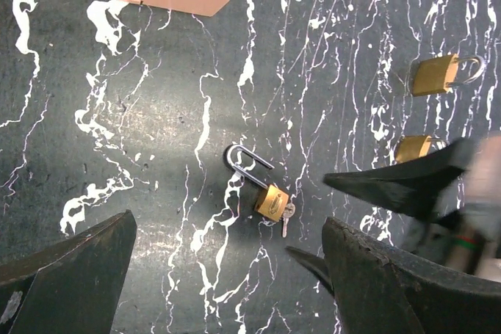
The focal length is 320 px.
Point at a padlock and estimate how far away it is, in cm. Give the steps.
Position in the image: (434, 80)
Edge pixels: (444, 55), (451, 89)
Apparent size = sqrt((451 - 444)^2 + (89 - 55)^2) = 35 px
True size ≈ 4.3 cm
Distance = focal length * true size / apparent size = 320 * 4.3 / 35 = 39.3 cm
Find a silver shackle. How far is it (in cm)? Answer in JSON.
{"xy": [235, 147], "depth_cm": 29.7}
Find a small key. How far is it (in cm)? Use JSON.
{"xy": [289, 211], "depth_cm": 33.2}
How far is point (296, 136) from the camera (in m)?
0.329
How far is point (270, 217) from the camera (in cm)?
30.9
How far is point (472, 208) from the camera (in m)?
0.127
